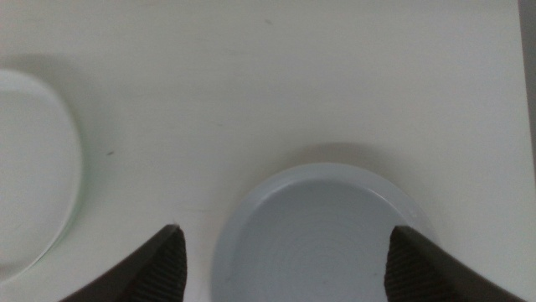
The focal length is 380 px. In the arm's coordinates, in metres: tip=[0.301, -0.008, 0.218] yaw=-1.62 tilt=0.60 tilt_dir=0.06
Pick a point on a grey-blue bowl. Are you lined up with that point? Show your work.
Grey-blue bowl: at (322, 231)
Spot straight below the gripper: (293, 251)
Error right in the picture ≈ 0.024 m
Error up in the picture ≈ 0.016 m
Picture right, in the arm's axes = (cos(yaw), sin(yaw)) = (cos(-1.62), sin(-1.62)) = (-0.049, -0.999)
Picture up, in the arm's axes = (-sin(yaw), cos(yaw)) = (0.999, -0.049)
Move = error right · picture right + error up · picture up = 0.024 · (-0.049, -0.999) + 0.016 · (0.999, -0.049) = (0.015, -0.025) m
Goal = tip + move = (0.301, -0.008) + (0.015, -0.025) = (0.316, -0.033) m
Length of the move = √(0.015² + (-0.025)²) = 0.029 m
Lined up (within 0.02 m)? 0.029 ≥ 0.02, so no
